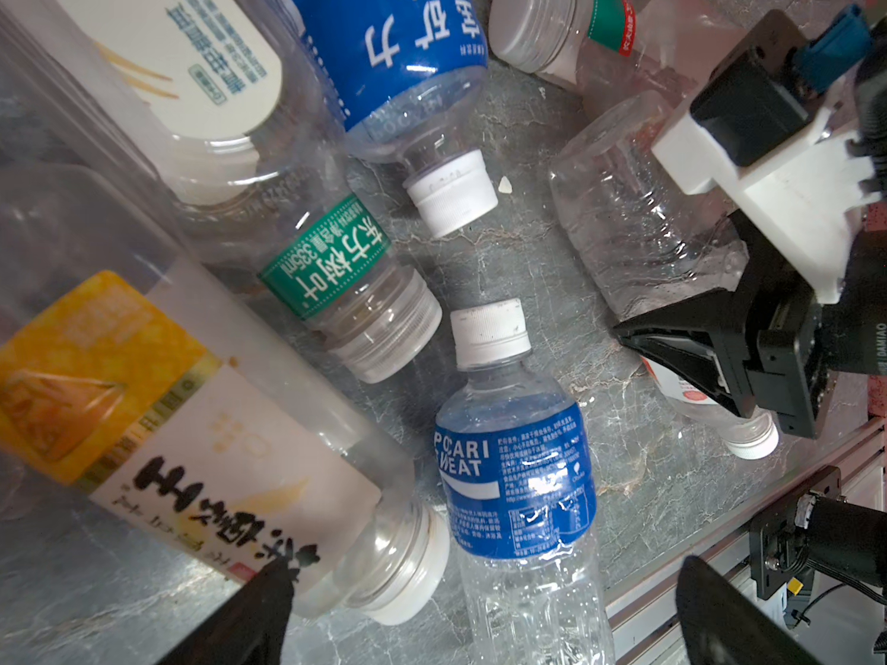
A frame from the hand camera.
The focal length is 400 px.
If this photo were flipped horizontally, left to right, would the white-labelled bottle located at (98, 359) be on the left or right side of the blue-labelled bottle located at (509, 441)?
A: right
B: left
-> A
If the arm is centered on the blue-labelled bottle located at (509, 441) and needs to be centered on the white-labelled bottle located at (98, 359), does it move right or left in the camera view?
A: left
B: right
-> A
